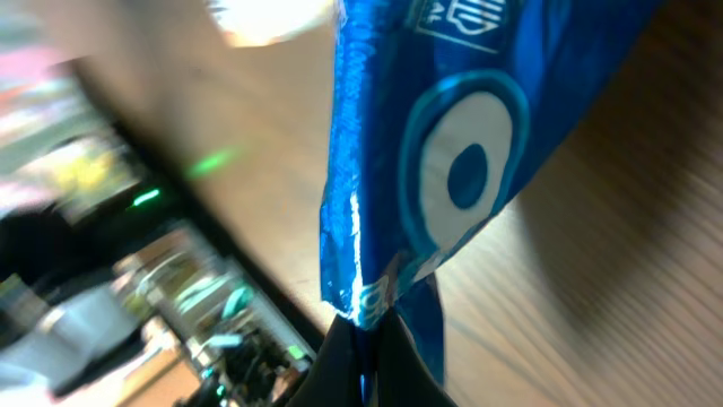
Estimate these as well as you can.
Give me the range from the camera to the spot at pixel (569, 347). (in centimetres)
About 15 cm.
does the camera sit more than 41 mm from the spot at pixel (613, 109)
yes
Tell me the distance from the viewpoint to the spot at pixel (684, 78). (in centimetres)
I'd say 8 cm.
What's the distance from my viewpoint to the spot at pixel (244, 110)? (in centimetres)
Close to 19 cm.
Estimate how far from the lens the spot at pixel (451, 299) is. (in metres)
Its depth is about 0.18 m.
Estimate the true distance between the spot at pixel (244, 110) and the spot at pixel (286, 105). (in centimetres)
Close to 3 cm.
